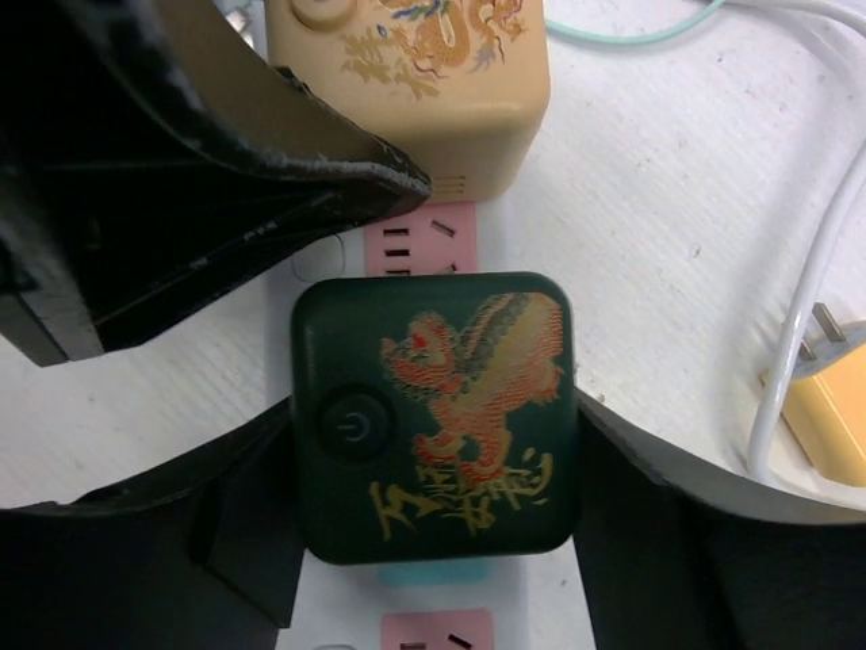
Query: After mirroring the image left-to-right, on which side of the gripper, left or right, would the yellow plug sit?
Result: left
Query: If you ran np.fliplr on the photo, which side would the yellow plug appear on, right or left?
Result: left
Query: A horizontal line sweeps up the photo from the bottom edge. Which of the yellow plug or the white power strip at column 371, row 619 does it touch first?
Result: the white power strip
